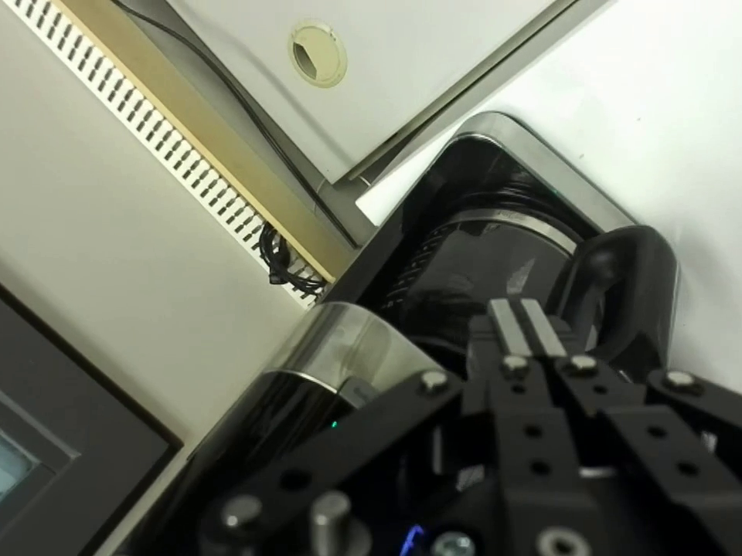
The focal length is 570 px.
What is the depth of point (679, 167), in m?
0.402
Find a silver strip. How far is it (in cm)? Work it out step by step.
Location: (481, 215)
Edges: (462, 212), (573, 241)
Span in the image = sqrt((573 - 462)^2 + (241 - 212)^2) = 115 px
True span: about 7.7 cm
Distance from the camera = focal length * true span / span in the image = 570 * 7.7 / 115 = 38.2 cm
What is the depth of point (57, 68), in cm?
57.0
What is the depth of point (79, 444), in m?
0.439
